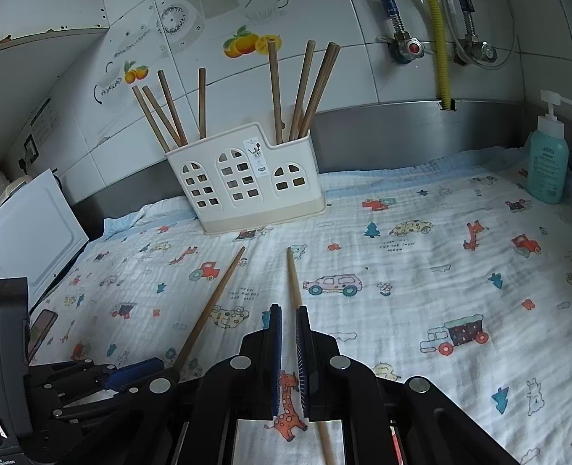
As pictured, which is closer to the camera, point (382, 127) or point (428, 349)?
point (428, 349)

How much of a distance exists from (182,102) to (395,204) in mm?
416

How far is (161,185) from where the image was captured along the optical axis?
507 millimetres

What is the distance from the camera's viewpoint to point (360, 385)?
61mm

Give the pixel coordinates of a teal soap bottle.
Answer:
[546, 164]

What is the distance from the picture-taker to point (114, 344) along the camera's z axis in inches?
9.39

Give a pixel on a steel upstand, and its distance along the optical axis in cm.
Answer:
[391,130], 38.1 cm

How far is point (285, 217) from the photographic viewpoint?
0.353 meters

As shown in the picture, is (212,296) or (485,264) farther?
(212,296)

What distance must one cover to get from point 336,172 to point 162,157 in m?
0.363

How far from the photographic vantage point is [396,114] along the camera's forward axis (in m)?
0.364

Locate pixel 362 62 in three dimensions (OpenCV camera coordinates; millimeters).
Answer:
(125, -282, 347)

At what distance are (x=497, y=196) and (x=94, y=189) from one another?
0.876 meters

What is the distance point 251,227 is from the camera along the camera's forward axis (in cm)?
36.5

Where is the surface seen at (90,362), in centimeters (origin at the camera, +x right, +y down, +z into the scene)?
(-16.8, 10.8, 15.3)

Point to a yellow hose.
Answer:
(439,33)

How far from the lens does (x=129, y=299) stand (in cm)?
30.4

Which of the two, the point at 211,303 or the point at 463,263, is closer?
the point at 463,263

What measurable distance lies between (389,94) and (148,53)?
0.458 metres

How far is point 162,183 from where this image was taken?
50.5cm

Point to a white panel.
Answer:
(29, 231)
